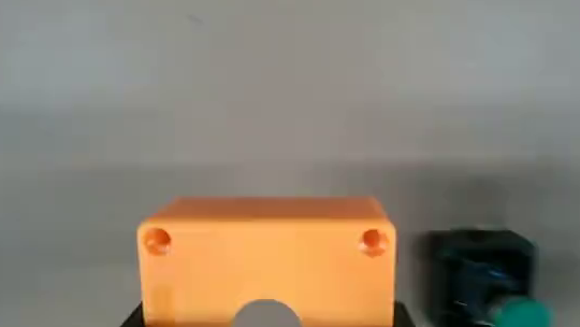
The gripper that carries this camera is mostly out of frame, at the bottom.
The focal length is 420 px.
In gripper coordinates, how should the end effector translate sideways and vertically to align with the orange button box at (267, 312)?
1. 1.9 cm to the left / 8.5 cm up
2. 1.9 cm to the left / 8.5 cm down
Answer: 2
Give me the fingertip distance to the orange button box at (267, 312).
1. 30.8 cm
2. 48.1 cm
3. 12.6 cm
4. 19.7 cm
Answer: 4
